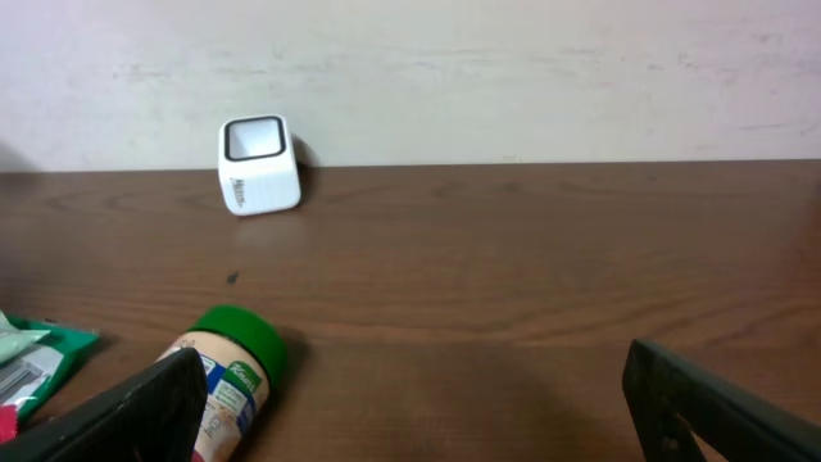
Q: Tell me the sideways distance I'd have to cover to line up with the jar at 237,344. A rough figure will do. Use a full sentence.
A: The lateral move that lines the hand up with the jar at 237,344 is 4 inches to the left.
